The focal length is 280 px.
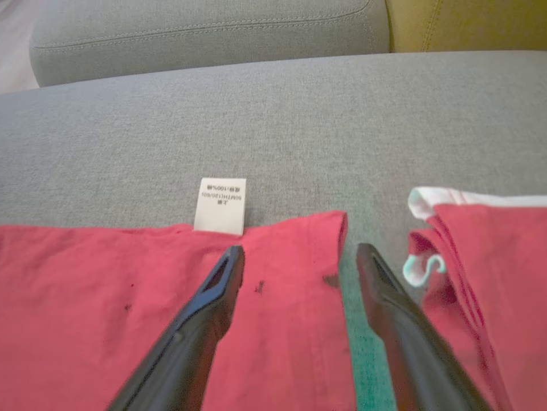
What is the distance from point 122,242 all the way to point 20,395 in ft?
0.273

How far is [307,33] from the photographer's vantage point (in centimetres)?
38.4

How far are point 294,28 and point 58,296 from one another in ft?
1.277

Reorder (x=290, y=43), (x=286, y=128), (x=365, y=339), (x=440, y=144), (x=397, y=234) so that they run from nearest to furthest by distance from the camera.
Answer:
(x=365, y=339) → (x=397, y=234) → (x=440, y=144) → (x=286, y=128) → (x=290, y=43)

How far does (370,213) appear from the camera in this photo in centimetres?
16.1

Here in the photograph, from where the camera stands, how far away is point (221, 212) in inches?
6.54

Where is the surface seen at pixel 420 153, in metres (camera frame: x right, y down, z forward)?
(0.095, -0.034, 0.179)

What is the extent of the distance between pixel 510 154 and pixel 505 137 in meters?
0.016

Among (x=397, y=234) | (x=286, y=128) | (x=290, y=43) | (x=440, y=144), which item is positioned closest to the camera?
(x=397, y=234)

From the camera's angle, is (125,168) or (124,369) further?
(125,168)

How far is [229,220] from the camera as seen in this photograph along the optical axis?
0.164 meters

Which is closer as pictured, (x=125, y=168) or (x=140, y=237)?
(x=140, y=237)

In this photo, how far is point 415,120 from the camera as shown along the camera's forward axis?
198 millimetres

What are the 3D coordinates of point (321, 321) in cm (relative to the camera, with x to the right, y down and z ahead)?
(2.1, 5.2, 12.1)

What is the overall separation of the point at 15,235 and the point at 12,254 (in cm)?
1.4

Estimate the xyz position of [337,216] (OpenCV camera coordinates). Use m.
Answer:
(0.034, 0.006, 0.148)

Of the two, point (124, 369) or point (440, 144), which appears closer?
point (124, 369)

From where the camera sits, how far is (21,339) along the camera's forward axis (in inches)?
5.55

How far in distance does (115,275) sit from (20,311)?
52mm

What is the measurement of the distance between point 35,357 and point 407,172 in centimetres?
22.4

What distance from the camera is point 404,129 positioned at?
0.636ft

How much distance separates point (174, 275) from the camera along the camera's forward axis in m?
0.148

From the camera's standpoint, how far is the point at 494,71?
222 mm
